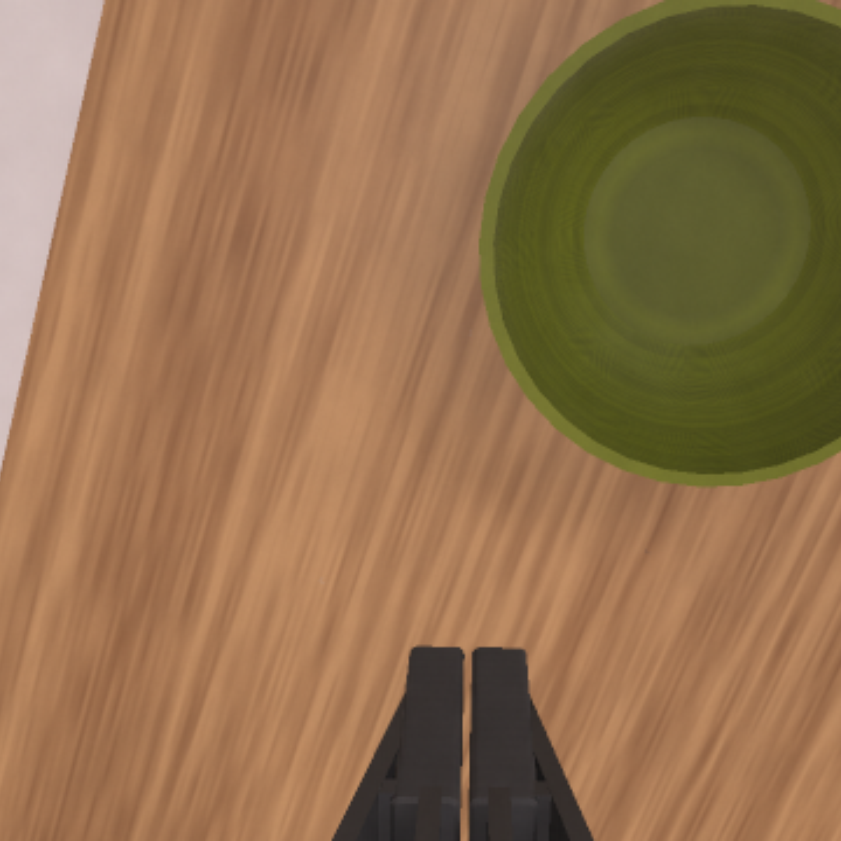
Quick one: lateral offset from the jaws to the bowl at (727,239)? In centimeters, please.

Right by 6.2 centimetres.

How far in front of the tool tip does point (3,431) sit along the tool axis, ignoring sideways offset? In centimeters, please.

13.6 centimetres.

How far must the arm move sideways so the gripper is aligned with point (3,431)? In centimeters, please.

Left by 12.2 centimetres.

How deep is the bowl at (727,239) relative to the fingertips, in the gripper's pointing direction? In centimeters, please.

12.9 centimetres.

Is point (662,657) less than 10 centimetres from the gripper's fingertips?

No.

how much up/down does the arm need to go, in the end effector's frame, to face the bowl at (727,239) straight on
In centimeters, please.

Up by 4.5 centimetres.

